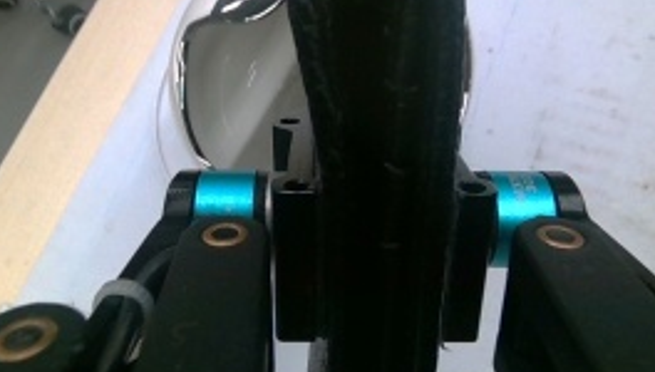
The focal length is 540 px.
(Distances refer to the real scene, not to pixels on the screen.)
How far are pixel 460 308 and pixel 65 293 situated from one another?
0.953 ft

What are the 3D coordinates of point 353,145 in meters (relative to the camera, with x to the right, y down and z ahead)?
(0.004, -0.006, 0.079)

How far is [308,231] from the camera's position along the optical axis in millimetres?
88

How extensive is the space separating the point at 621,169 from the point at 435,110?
0.252 meters

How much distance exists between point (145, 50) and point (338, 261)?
0.311 m

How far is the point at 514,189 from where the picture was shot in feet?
0.303

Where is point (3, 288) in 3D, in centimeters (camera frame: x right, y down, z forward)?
(-20.2, 6.4, 33.4)

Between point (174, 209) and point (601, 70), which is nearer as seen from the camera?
point (174, 209)

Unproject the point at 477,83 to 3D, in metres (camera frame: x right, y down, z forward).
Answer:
(0.086, -0.059, 0.308)

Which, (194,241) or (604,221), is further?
(604,221)

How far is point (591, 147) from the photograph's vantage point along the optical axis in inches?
11.46

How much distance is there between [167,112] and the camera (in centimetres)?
32.4

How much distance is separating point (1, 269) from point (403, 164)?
0.349 metres

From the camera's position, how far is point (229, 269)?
0.072 meters

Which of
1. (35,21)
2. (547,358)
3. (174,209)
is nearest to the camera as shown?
(547,358)

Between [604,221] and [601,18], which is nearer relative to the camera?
[604,221]

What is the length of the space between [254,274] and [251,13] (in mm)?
166

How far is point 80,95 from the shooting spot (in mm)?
361

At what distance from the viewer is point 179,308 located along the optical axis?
64 millimetres

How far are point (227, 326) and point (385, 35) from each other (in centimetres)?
4.3

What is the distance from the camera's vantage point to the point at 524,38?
1.015 ft

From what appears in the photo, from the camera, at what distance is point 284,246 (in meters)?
0.089

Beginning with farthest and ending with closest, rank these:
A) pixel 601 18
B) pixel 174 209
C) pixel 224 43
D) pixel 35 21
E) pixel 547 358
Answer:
pixel 35 21 > pixel 601 18 > pixel 224 43 > pixel 174 209 > pixel 547 358
